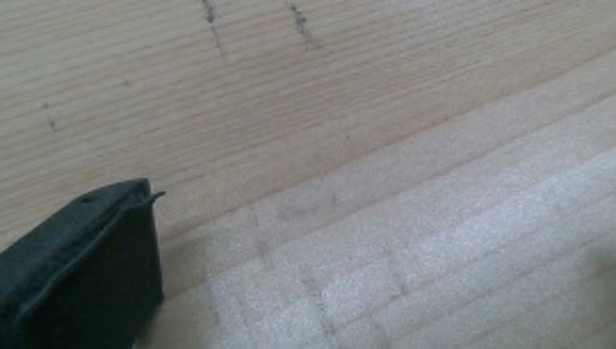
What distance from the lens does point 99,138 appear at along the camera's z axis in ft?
0.382

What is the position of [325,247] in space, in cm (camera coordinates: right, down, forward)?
(0.4, 1.5, 10.1)

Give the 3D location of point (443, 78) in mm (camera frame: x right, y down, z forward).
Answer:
(33, -23, 117)

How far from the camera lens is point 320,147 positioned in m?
0.111

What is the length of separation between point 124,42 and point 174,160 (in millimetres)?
38

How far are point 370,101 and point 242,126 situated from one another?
30mm

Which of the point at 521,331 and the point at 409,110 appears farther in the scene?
the point at 409,110

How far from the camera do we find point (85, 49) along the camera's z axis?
0.128 metres

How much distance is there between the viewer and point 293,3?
0.130 m

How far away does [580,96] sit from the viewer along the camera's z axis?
0.112 m

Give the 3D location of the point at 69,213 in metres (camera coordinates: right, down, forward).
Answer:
(-0.035, 0.006, 0.075)

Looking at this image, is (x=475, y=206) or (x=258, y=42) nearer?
(x=475, y=206)

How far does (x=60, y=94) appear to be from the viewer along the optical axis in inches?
4.82

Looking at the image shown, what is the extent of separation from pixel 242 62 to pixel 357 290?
0.203 feet

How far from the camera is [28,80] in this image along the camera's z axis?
12.5 cm

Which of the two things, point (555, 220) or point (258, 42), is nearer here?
point (555, 220)

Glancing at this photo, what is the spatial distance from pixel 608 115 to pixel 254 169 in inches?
3.23

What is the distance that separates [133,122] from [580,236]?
0.101 m

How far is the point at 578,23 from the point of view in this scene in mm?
121

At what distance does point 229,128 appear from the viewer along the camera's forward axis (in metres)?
0.115

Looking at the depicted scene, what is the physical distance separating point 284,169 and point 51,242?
52mm
